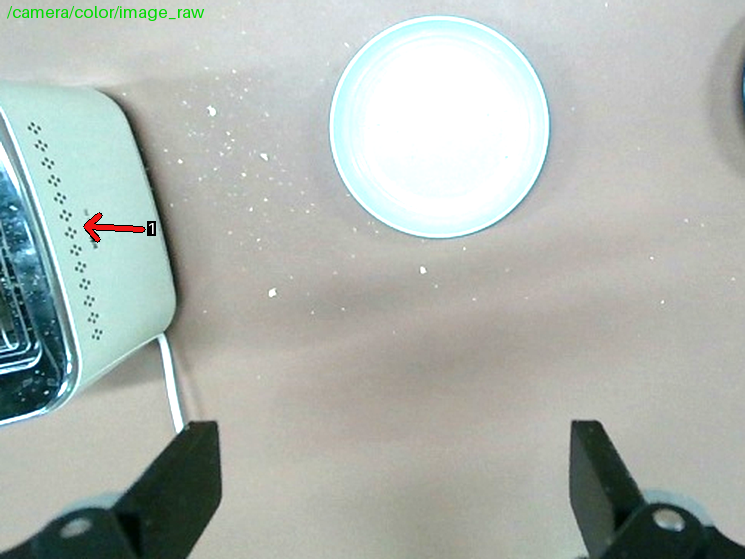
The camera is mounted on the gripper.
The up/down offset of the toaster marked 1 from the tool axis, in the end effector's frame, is 2.4 cm up.
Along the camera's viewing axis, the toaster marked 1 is 45.0 cm out.
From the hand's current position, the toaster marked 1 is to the left.
